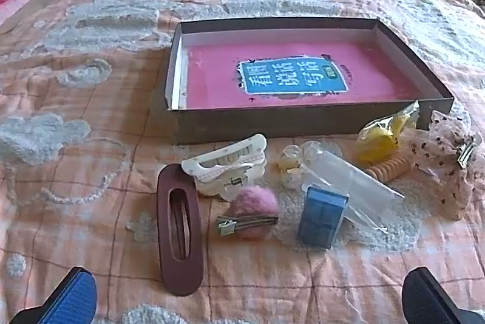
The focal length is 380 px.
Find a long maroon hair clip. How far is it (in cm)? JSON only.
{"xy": [179, 228], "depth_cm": 28.0}
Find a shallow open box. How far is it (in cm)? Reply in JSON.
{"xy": [187, 69], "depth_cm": 46.3}
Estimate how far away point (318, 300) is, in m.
0.253
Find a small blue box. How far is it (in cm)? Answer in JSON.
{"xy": [322, 216], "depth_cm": 26.9}
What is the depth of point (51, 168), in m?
0.331
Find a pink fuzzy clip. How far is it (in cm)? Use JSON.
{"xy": [249, 212], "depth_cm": 27.5}
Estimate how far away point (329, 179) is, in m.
0.295
